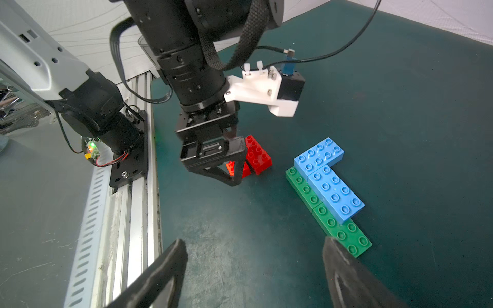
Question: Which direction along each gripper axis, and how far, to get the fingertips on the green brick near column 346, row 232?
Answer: right 12.2 centimeters, down 9.2 centimeters and forward 9.0 centimeters

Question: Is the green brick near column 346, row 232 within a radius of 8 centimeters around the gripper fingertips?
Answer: no

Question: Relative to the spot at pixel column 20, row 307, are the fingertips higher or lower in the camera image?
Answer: higher

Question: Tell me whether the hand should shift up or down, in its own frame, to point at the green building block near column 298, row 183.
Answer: down

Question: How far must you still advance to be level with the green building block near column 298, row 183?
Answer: 15.0 centimeters

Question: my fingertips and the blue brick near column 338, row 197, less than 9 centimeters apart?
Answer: no

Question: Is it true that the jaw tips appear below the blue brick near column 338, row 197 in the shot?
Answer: yes

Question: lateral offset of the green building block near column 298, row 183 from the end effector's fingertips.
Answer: right 7.5 centimeters

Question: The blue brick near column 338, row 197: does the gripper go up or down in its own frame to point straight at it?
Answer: down

